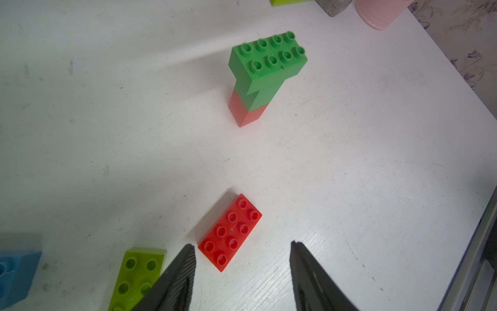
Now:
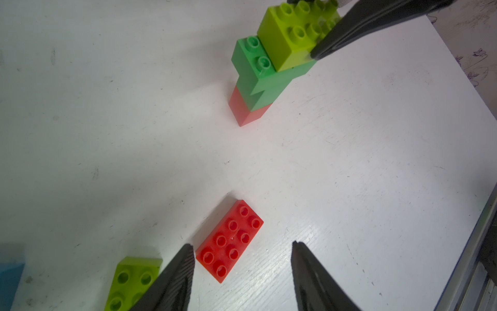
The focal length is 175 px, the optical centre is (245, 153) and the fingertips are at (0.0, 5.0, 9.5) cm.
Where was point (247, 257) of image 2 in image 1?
[247, 249]
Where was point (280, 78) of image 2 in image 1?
[273, 78]
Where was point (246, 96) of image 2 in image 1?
[243, 97]
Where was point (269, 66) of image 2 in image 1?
[261, 68]
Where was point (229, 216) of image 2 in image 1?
[229, 208]
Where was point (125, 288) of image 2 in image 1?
[132, 273]
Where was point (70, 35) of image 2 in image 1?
[85, 48]
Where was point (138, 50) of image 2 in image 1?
[146, 60]
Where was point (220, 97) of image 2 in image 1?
[220, 100]
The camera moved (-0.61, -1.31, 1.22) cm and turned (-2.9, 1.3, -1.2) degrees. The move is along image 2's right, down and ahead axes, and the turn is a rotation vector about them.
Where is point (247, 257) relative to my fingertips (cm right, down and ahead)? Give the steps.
In image 1: (247, 249)
Lens distortion: small
With the camera's turn undone = (247, 249) rotated by (2.9, -1.3, 1.2) degrees = (241, 238)
Parallax in y = 238 - 257 = -19 px
Pixels from centre = 238 - 153 = 85 px
Depth = (focal length * move down - pixels from centre * move ahead) / parallax = (175 * (-1.31) - 85 * 1.22) / (-19) = (-229.25 - 103.7) / (-19) = -332.95 / (-19) = 17.5 cm
Right of the camera ~ 0.1 cm
Down from the camera ~ 9.8 cm
From the fingertips = (right, down, depth) - fingertips = (0.1, 9.8, 17.5) - (0.0, 5.0, 9.5) = (0.1, 4.8, 8.0) cm
Is that point where the fingertips would close? no
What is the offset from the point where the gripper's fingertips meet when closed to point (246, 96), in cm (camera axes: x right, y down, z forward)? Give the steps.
In image 1: (243, 97)
Lens distortion: small
With the camera's turn undone = (243, 97) rotated by (2.9, -1.3, 1.2) degrees = (240, 87)
Parallax in y = 87 - 96 = -9 px, too small to triangulate
Depth ~ 16.4 cm
Right of the camera ~ 0.1 cm
Down from the camera ~ -5.0 cm
From the fingertips = (right, down, depth) - fingertips = (0.1, -5.0, 16.4) - (0.0, 5.0, 9.5) = (0.1, -10.0, 6.9) cm
Is that point where the fingertips would close? no
